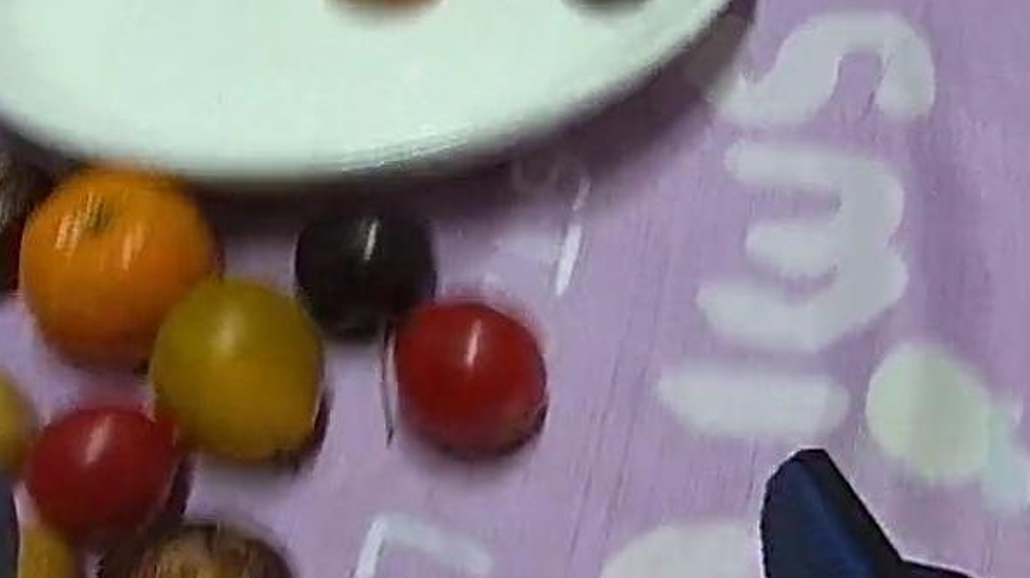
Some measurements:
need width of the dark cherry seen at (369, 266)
Roughly 30 mm.
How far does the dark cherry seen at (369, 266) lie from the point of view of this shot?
Depth: 224 mm.
